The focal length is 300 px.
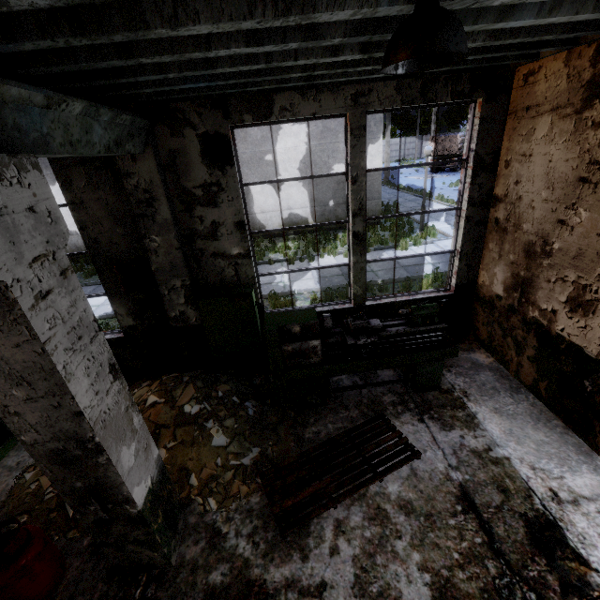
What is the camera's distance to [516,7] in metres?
2.27

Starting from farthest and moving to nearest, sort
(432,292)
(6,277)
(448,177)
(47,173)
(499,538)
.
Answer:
(448,177), (47,173), (432,292), (499,538), (6,277)

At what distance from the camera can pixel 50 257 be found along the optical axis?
2.03 meters

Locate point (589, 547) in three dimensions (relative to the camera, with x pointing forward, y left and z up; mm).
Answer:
(2979, -2871, -2453)

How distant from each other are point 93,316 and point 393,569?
12.0 feet

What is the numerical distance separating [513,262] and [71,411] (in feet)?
19.1

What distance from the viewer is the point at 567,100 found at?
3.59 metres

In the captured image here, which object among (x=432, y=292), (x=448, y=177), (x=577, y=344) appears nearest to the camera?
(x=577, y=344)

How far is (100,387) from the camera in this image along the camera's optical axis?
2.37 meters

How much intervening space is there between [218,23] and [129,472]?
341 cm

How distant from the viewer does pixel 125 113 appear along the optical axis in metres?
3.25

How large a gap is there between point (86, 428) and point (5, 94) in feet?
7.37

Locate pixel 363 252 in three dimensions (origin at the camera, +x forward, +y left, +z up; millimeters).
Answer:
(5266, -1111, 831)

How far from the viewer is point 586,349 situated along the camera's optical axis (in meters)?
3.75

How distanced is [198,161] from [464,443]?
216 inches

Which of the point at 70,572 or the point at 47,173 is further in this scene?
the point at 47,173

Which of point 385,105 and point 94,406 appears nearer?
point 94,406

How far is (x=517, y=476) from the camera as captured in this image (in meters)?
3.64

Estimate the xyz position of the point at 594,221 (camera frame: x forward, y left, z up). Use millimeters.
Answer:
(3455, -3396, 902)

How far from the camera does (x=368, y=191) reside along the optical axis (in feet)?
47.6

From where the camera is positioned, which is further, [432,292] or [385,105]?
[432,292]

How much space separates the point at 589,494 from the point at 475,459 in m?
1.12

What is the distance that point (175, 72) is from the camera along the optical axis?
2.69 metres
